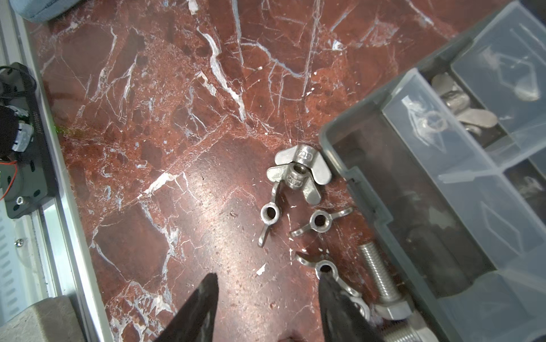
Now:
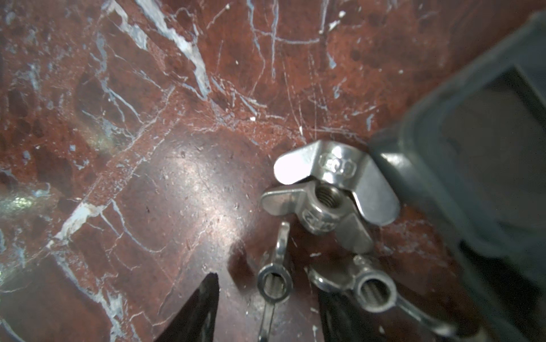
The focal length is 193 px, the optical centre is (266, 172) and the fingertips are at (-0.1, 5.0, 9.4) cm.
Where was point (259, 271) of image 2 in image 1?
[262, 208]
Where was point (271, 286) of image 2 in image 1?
[268, 216]
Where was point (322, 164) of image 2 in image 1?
[297, 154]
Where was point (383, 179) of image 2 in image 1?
[325, 163]
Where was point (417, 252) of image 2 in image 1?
[346, 206]
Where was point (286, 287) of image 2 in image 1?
[276, 216]
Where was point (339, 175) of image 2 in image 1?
[304, 159]
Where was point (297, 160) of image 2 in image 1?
[286, 153]
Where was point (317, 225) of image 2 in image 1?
[293, 182]
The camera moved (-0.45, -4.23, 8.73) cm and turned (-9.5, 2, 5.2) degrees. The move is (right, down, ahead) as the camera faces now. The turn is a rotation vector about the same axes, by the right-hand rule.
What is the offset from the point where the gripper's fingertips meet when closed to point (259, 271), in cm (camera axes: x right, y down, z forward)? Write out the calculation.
In image 1: (262, 208)
Lens distortion: small
With the camera's turn undone = (262, 208) rotated by (9.5, -2, -5.2) degrees = (257, 176)
Shift in y = 176 - 271 = -95 px
Pixels from centre = 176 - 172 = 4 px
Depth = (focal length * move down - pixels from centre * move ahead) / shift = (193 * (-4.23) - 4 * 8.73) / (-95) = (-816.39 - 34.92) / (-95) = -851.31 / (-95) = 9.0 cm
Right of the camera: about -0.3 cm
Down from the camera: about 4.3 cm
Offset = (right, down, depth) - fingertips = (-0.3, 4.3, 9.0) - (-0.1, 5.0, 9.4) = (-0.2, -0.7, -0.4) cm
Would closing now pinch that exact spot? yes
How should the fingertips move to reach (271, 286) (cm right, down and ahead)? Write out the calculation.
In image 1: (268, 216)
Lens distortion: small
With the camera's turn undone = (268, 216) rotated by (9.5, -2, -5.2) degrees = (264, 183)
Shift in y = 183 - 286 = -103 px
Pixels from centre = 183 - 172 = 11 px
Depth = (focal length * move down - pixels from centre * move ahead) / shift = (193 * (-4.23) - 11 * 8.73) / (-103) = (-816.39 - 96.03) / (-103) = -912.42 / (-103) = 8.9 cm
Right of the camera: about 0.3 cm
Down from the camera: about 4.9 cm
Offset = (right, down, depth) - fingertips = (0.3, 4.9, 8.9) - (-0.1, 5.0, 9.4) = (0.4, -0.1, -0.5) cm
Would closing now pinch that exact spot? yes
